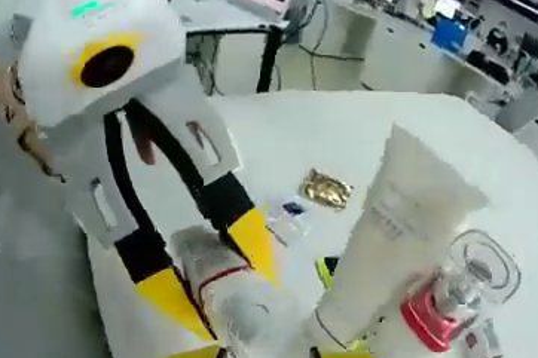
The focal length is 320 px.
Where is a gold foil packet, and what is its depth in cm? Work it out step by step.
Location: (326, 190)
Edge pixels: (303, 180), (348, 200)
Span in pixels = sqrt((348 - 303)^2 + (200 - 180)^2) = 49 px
Physical span ≈ 6.4 cm
Distance = focal length * physical span / span in pixels = 320 * 6.4 / 49 = 41.8 cm
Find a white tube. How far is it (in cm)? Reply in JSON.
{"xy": [418, 205], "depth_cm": 14.0}
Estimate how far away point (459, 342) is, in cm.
25.8
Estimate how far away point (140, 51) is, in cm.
10.5
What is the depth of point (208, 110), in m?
0.158
